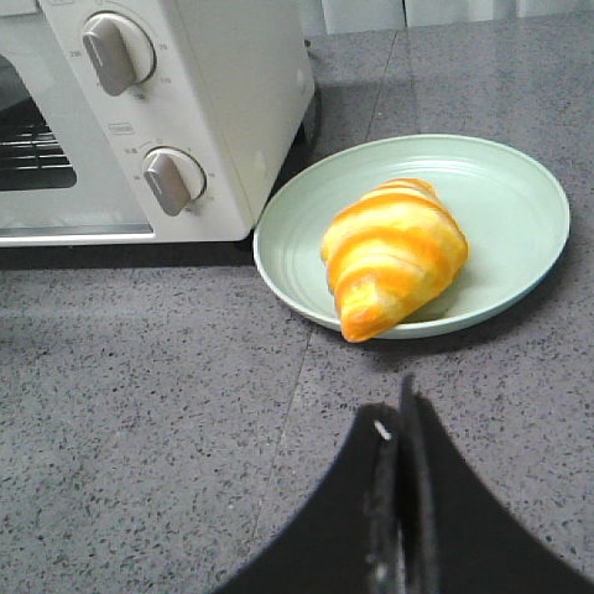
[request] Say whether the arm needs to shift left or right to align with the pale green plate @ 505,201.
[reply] My answer: right.
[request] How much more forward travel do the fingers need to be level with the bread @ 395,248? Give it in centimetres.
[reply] About 20.1 cm.
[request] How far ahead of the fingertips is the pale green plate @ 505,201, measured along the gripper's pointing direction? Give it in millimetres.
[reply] About 306 mm.
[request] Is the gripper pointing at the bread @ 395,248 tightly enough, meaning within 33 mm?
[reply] Yes
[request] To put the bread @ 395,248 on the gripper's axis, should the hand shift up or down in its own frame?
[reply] It's down in the gripper's frame.
